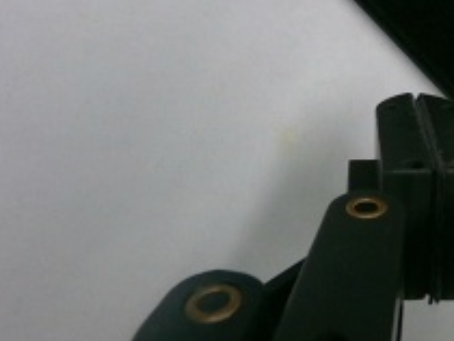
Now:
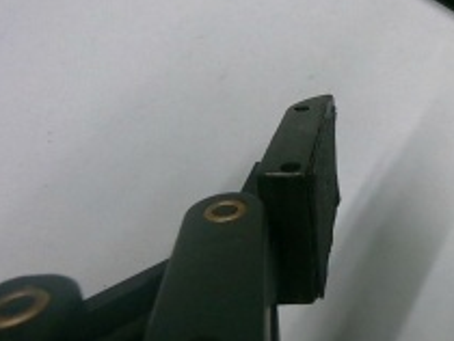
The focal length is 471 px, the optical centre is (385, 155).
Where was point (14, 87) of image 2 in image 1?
out of view
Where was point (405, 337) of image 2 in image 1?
out of view
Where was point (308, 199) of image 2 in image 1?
on the gripper
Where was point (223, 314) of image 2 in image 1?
on the gripper
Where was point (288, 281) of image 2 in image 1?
on the gripper
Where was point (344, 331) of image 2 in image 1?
out of view
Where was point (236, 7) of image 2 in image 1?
out of view
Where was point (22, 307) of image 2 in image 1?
on the gripper
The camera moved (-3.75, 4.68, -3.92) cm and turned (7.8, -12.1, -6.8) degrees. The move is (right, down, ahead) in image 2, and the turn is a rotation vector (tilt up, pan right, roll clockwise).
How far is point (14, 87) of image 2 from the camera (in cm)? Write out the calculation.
In image 1: out of view, so can't triangulate
Depth by eye: about 12.7 cm
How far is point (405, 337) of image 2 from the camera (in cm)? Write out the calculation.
In image 1: out of view, so can't triangulate
Depth by eye: about 11.7 cm
